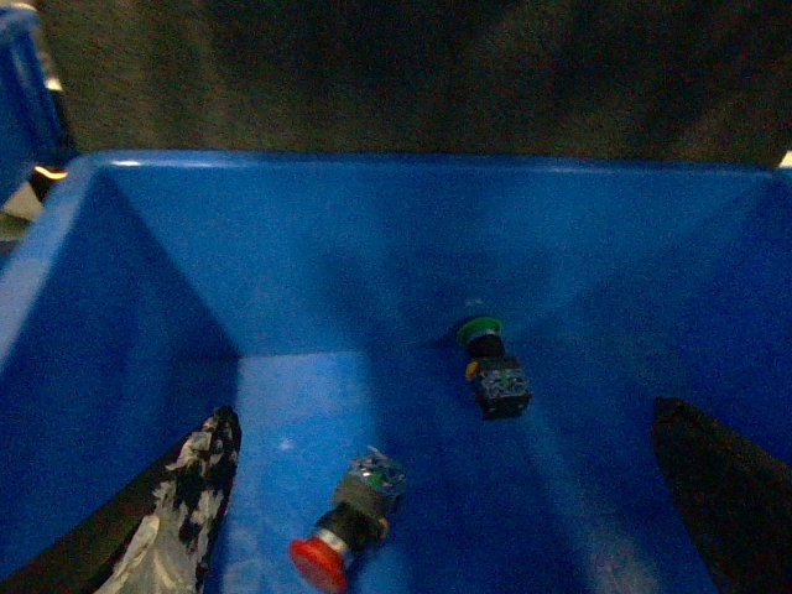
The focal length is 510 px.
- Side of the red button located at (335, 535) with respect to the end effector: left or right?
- left
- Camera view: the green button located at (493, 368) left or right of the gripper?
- right
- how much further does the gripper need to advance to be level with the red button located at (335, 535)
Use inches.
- 3.6 inches
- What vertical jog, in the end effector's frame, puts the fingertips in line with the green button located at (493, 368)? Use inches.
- down by 6.0 inches
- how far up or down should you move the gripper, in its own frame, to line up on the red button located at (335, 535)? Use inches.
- down by 6.6 inches
